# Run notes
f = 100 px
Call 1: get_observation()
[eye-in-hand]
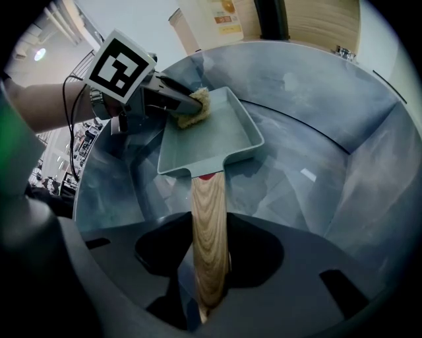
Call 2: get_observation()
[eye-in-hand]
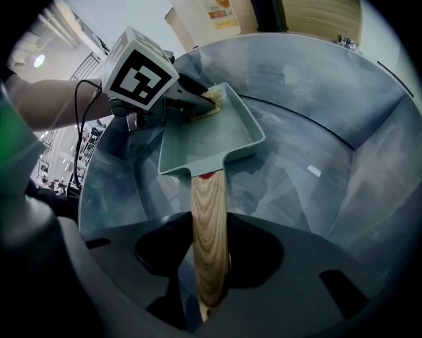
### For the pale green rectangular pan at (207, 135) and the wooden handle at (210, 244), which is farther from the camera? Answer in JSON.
{"estimate": "pale green rectangular pan"}

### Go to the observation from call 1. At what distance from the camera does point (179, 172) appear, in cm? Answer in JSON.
{"estimate_cm": 15.1}

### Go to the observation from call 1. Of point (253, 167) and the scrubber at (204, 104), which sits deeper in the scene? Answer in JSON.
{"estimate": "scrubber at (204, 104)"}

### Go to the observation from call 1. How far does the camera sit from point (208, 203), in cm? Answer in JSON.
{"estimate_cm": 9.9}

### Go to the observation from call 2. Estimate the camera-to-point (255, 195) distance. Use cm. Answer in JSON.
{"estimate_cm": 12.1}

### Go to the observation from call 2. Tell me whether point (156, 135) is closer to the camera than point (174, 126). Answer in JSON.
{"estimate": false}

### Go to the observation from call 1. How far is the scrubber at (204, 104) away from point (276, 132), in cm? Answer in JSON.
{"estimate_cm": 15.1}

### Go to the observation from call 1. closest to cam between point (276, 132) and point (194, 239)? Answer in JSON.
{"estimate": "point (194, 239)"}

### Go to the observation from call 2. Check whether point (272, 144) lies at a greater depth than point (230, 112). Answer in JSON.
{"estimate": false}

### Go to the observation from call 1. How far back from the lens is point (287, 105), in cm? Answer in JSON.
{"estimate_cm": 14.2}

